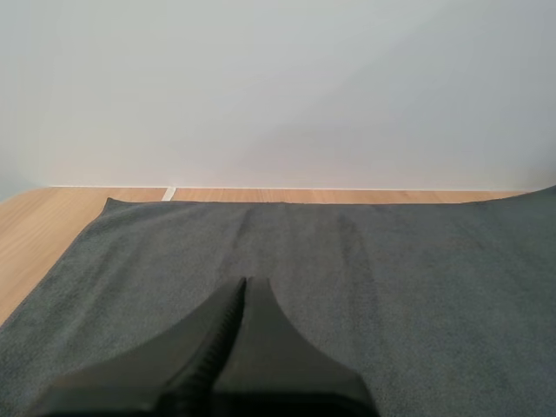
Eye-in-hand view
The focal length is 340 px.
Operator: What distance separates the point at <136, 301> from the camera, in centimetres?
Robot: 29.7 cm.
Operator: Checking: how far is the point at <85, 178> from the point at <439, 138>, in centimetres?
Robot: My estimate is 50.0 cm.
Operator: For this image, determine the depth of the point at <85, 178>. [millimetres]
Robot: The depth is 481 mm.
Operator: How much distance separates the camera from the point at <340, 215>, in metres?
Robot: About 0.436 m.
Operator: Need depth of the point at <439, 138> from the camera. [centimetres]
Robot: Around 45.9 cm.
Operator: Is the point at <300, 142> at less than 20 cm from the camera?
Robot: No.
